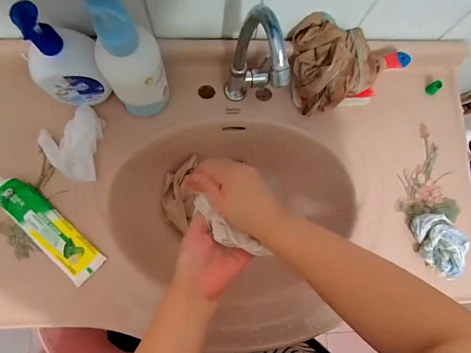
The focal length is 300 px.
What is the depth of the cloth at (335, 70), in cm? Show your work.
Endpoints: (322, 11), (322, 111)
Real size ≈ 15.9 cm
Apparent size = 111 - 11 = 100 px
Depth = focal length × real size / apparent size = 300 × 15.9 / 100 = 47.7 cm
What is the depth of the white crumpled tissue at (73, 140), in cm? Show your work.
Endpoints: (81, 105), (81, 181)
Real size ≈ 11.9 cm
Apparent size = 181 - 105 = 76 px
Depth = focal length × real size / apparent size = 300 × 11.9 / 76 = 47.0 cm
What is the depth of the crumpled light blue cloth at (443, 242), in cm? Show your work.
Endpoints: (413, 217), (464, 268)
Real size ≈ 11.6 cm
Apparent size = √((464 - 413)² + (268 - 217)²) = 72 px
Depth = focal length × real size / apparent size = 300 × 11.6 / 72 = 48.3 cm
